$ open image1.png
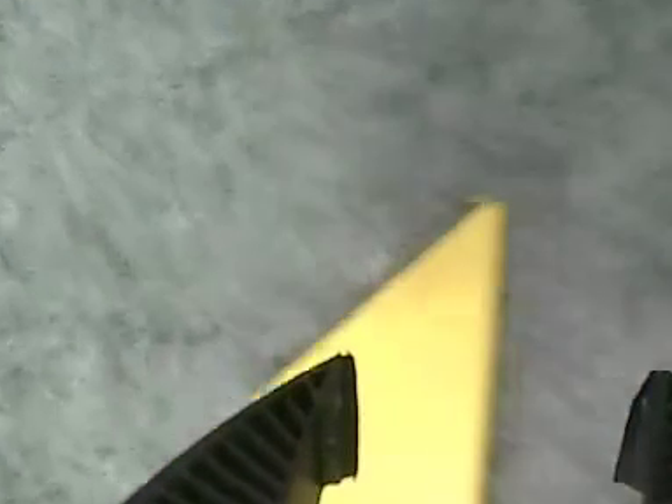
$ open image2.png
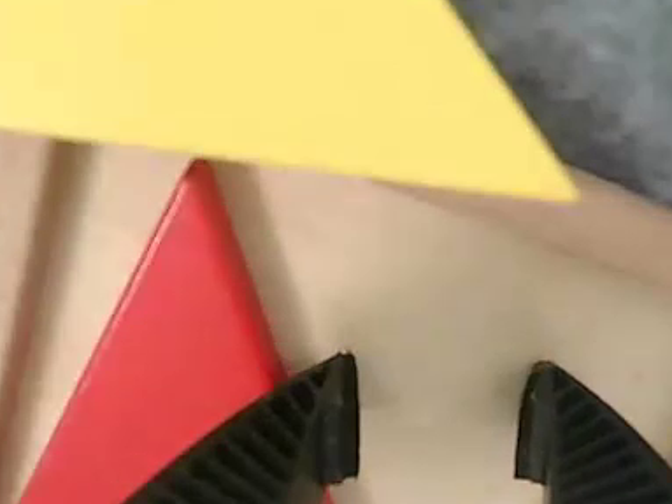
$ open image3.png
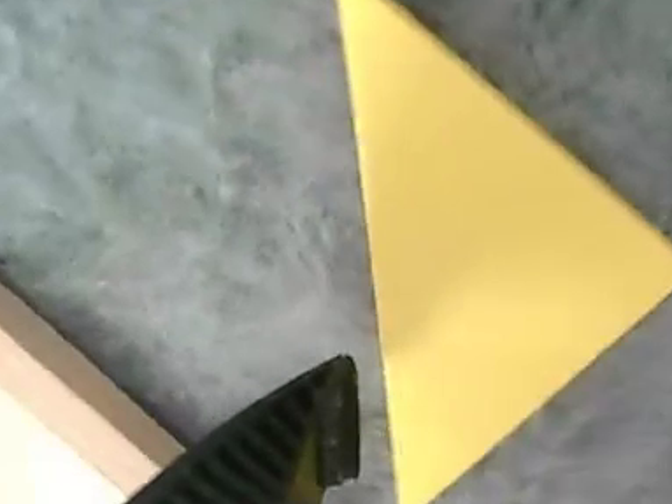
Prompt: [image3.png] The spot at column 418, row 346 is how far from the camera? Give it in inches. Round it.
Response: 5 in

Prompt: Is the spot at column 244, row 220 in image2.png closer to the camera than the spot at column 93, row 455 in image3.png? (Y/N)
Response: Y

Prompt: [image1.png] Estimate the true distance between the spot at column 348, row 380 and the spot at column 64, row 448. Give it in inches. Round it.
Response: 4 in

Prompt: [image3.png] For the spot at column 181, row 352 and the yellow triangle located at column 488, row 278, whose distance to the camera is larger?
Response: the spot at column 181, row 352

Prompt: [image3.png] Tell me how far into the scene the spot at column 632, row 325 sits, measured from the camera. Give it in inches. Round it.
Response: 5 in

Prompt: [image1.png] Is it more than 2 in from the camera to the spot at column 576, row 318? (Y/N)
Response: Y

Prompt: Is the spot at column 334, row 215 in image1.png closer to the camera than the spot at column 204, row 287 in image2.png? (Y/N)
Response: N

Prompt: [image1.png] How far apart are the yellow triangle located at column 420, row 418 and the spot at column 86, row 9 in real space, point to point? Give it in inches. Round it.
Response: 4 in

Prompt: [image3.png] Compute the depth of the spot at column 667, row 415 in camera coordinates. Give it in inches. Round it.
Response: 6 in

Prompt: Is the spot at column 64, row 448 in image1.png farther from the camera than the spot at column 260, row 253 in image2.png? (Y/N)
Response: Y

